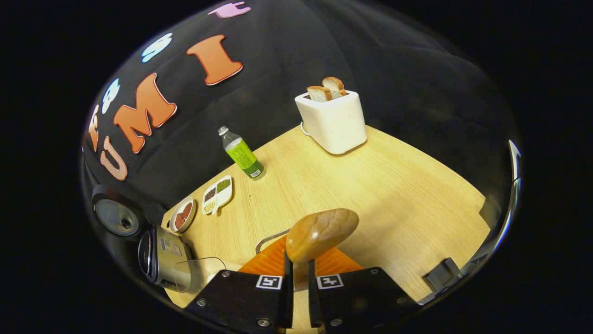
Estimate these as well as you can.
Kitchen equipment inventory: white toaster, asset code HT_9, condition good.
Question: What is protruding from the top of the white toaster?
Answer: Slices of bread are protruding from the top of the white toaster.

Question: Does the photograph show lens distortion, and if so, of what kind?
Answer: Yes, the photograph shows strong fisheye distortion, with dark areas surrounding the curved view.

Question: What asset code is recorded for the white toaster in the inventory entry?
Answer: HT_9

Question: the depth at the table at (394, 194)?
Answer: Estimated at 24.1 cm.

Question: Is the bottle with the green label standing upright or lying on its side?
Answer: The bottle with the green label is standing upright.

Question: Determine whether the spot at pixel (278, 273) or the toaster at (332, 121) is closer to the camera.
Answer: the spot at pixel (278, 273)

